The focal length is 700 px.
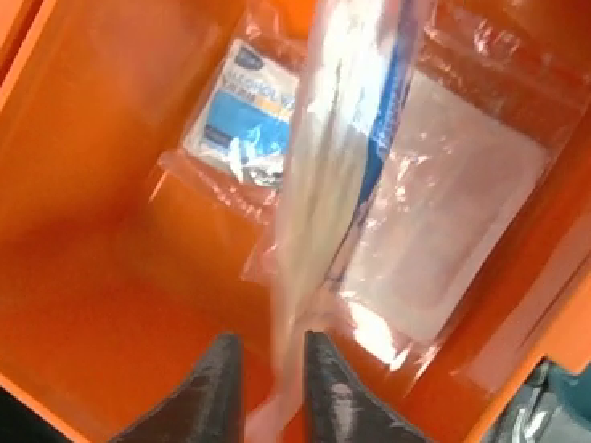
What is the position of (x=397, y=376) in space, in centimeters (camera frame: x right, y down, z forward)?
(4.0, 6.2, 27.4)

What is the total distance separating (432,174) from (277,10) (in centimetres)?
9.4

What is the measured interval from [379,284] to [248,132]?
0.082 metres

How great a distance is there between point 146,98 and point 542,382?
0.192 metres

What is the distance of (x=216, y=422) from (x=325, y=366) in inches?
1.10

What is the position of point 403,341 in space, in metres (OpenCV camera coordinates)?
(0.043, 0.048, 0.275)

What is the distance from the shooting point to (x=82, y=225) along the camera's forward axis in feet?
0.894

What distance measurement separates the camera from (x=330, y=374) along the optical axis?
11.1cm

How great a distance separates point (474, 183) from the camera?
10.61 inches

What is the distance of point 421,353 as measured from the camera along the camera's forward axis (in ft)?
0.897

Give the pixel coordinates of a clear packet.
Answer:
(362, 113)

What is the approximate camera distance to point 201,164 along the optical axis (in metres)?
0.294

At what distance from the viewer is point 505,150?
0.269m

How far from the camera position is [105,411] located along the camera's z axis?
0.202 m

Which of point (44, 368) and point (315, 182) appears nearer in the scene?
point (315, 182)

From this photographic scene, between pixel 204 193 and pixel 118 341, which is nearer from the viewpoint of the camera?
pixel 118 341

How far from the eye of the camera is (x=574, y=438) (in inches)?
11.07

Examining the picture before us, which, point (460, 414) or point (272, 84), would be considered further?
point (272, 84)
